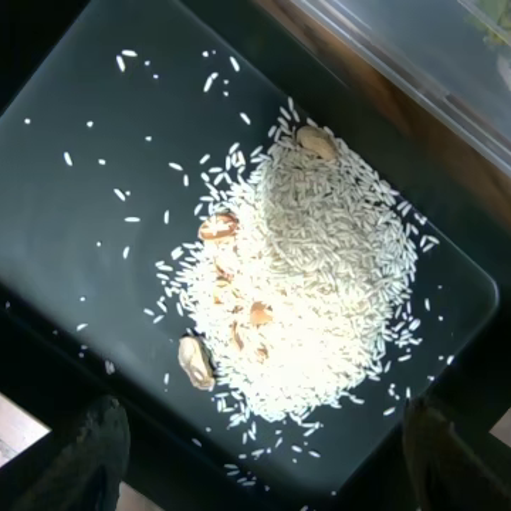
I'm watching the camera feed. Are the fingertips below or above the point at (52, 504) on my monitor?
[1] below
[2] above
[2] above
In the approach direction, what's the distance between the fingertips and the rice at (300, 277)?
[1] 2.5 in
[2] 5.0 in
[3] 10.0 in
[2] 5.0 in
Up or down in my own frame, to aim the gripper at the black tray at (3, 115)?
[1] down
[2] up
[2] up
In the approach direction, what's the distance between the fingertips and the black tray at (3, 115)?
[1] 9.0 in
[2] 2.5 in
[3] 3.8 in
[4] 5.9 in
[4] 5.9 in
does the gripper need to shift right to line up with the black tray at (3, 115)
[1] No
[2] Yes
[1] No
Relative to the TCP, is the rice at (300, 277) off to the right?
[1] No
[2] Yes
[2] Yes
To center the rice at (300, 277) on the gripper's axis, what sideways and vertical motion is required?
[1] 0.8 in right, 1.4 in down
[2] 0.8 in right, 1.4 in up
[1] 0.8 in right, 1.4 in down
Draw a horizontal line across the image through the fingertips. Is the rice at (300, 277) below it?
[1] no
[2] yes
[1] no
